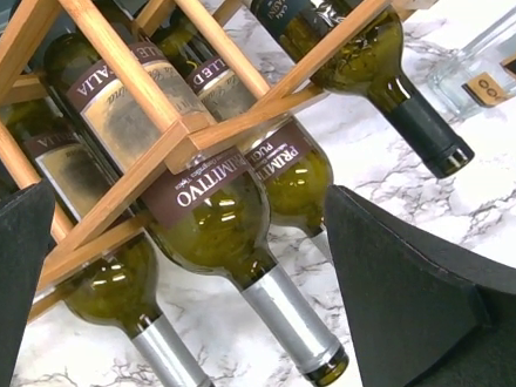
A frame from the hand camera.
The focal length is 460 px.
(1) Scanning this photo from bottom to top, which of the slat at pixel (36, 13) or the wine bottle at pixel (113, 292) do you reach last?
Solution: the slat
(2) Suppose the image is cut in two down the middle and only the right piece is saved. Is the slat in the saved piece?
Solution: no
(3) Moving the slat away from the photo's centre by pushing: which side is the pusher on, left or right?
Solution: right
